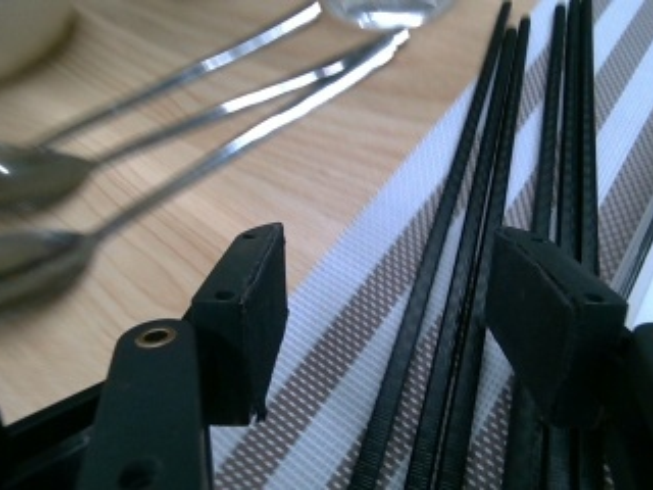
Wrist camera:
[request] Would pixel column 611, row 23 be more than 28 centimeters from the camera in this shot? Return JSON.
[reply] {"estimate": false}
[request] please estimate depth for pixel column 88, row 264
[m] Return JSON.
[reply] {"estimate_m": 0.144}
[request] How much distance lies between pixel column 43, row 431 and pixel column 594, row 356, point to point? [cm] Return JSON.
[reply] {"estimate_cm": 8.0}
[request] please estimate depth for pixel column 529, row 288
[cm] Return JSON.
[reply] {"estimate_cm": 7.7}
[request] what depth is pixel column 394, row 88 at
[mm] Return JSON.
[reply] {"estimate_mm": 170}
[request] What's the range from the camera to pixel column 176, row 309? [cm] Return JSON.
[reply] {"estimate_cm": 13.1}
